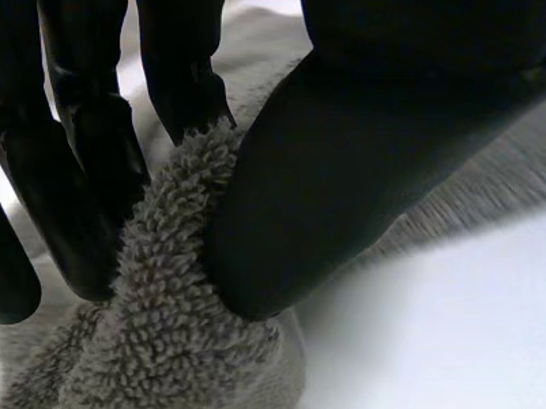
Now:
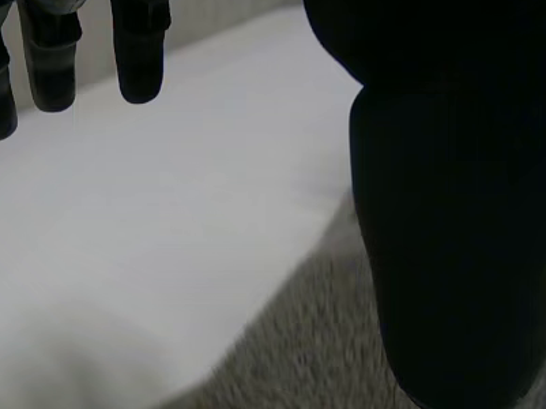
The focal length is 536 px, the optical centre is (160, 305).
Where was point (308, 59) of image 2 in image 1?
out of view
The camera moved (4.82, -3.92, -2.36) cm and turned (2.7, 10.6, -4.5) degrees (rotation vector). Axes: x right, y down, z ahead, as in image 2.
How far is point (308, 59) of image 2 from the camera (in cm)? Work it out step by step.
In image 1: out of view, so can't triangulate
Estimated depth ~ 73.4 cm
